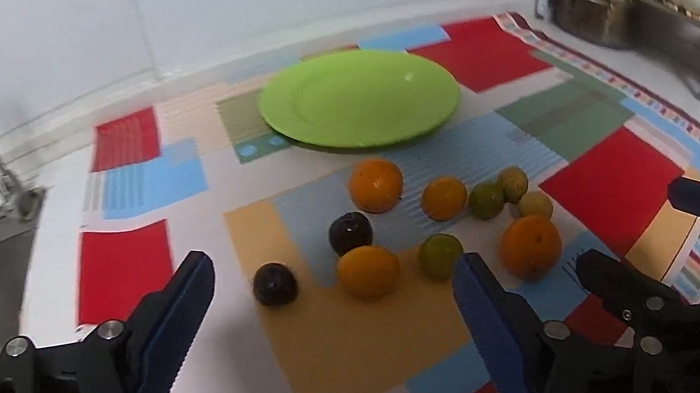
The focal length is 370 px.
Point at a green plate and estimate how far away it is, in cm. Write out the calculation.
Pixel: (358, 98)
Edge pixels: (259, 98), (459, 98)
Apparent span = 459 − 259 = 200 px
True span ≈ 21.6 cm
Distance from the camera = focal length × true span ÷ apparent span = 370 × 21.6 ÷ 200 = 40.0 cm
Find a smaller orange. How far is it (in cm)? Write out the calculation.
Pixel: (444, 195)
Edge pixels: (444, 176), (444, 220)
Apparent span = 220 − 176 = 44 px
True span ≈ 3.1 cm
Distance from the camera = focal length × true span ÷ apparent span = 370 × 3.1 ÷ 44 = 26.1 cm
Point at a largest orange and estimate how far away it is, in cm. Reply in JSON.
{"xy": [530, 248], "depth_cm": 19.5}
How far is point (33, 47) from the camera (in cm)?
32.0
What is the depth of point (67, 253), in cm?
25.5
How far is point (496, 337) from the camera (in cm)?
7.6
